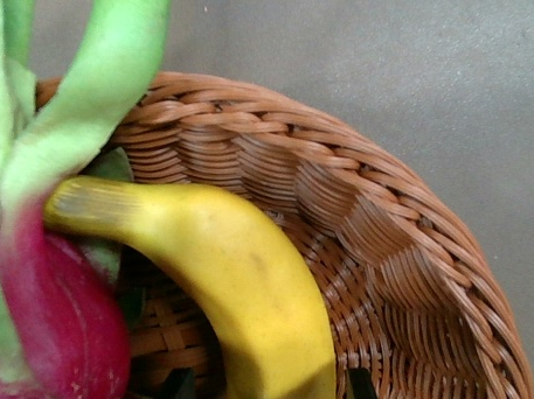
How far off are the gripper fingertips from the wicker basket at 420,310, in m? The wicker basket at 420,310 is 0.063 m away.
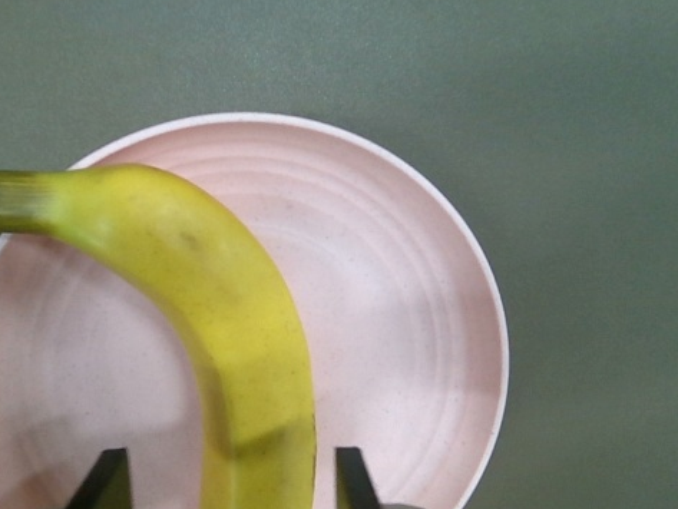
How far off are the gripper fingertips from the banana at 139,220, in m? The banana at 139,220 is 0.081 m away.
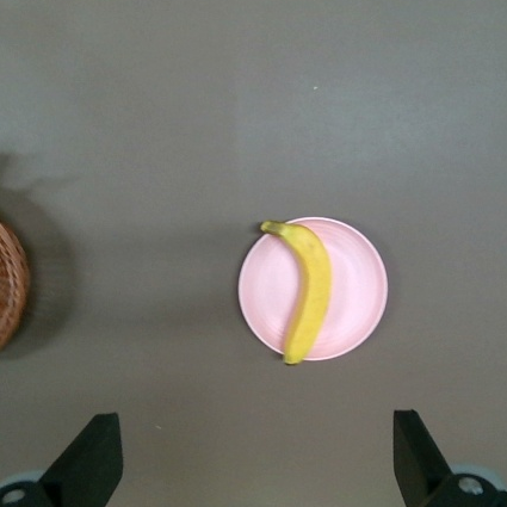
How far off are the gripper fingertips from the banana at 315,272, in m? The banana at 315,272 is 0.441 m away.
